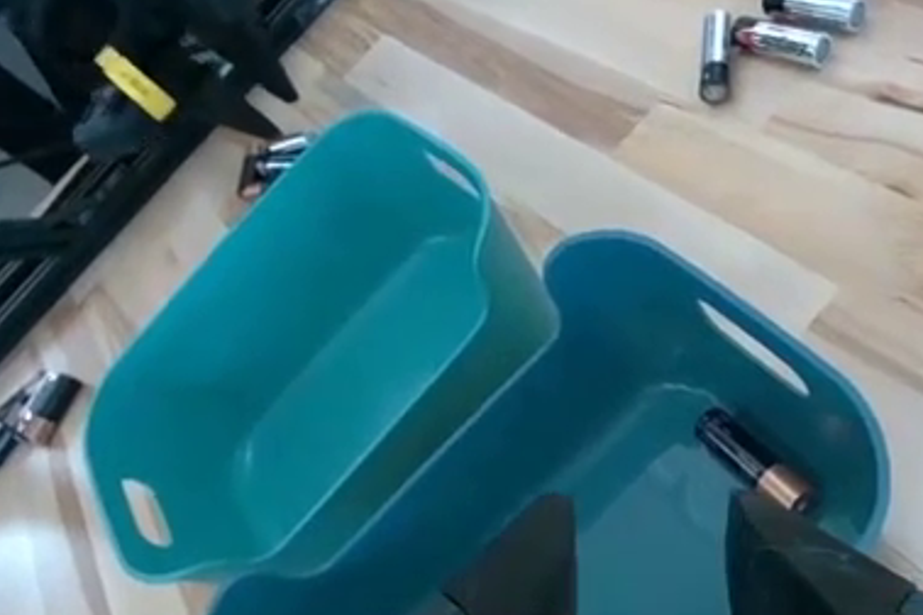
Q1. From the wrist camera's view, which side of the dark Duracell battery at x=731, y=440 faces away from the gripper: left or right?
A1. Right

Q2. Which border of the image, left or right, is nearer to the dark Duracell battery at x=731, y=440?
A2. Right

